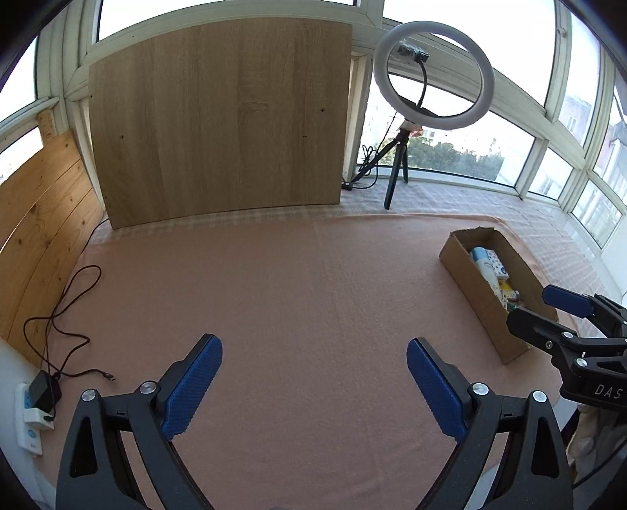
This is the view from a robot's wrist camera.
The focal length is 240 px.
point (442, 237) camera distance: 484 mm
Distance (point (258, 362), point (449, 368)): 249 mm
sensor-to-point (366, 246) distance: 439 mm
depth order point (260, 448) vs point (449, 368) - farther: Point (260, 448)
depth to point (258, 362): 281 mm
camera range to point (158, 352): 266 mm
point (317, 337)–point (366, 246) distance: 205 mm
